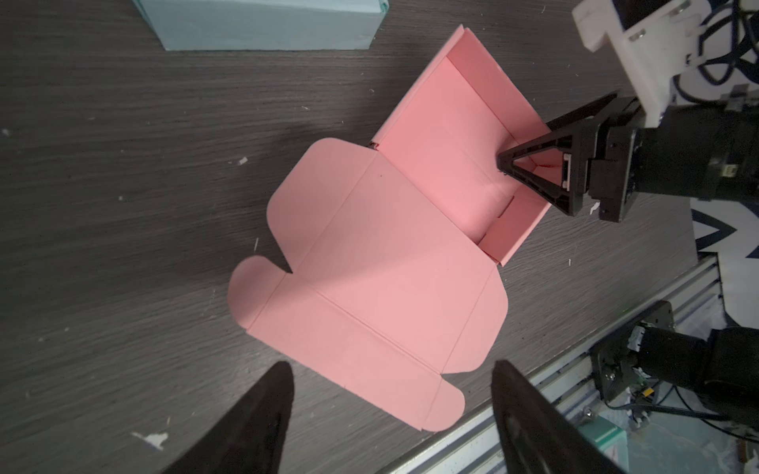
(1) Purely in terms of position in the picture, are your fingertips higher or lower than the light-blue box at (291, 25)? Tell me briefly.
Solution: The fingertips are lower in the picture.
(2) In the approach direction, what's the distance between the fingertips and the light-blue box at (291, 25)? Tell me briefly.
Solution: 0.162 metres from the fingertips.
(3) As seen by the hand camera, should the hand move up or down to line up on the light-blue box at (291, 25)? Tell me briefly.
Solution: It's up.
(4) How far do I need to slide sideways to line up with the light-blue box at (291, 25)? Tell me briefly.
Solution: Something like 0.066 metres to the left.
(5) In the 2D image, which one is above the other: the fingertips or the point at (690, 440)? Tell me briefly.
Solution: The fingertips appear above the point at (690, 440) in the 2D image.
